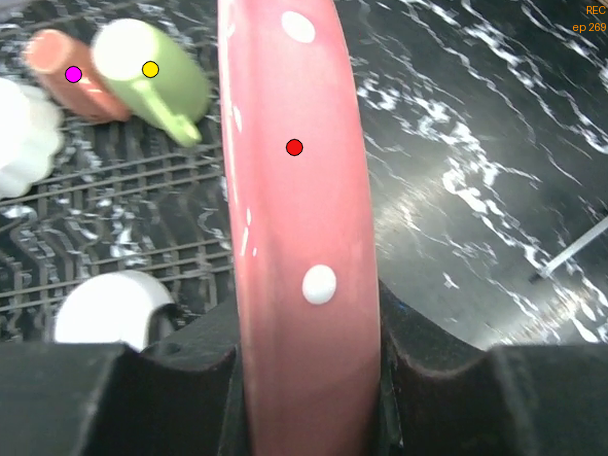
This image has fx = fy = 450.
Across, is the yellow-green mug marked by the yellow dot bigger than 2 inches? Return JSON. {"result": true}
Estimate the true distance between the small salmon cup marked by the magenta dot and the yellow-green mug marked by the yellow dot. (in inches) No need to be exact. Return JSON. {"result_in": 4}
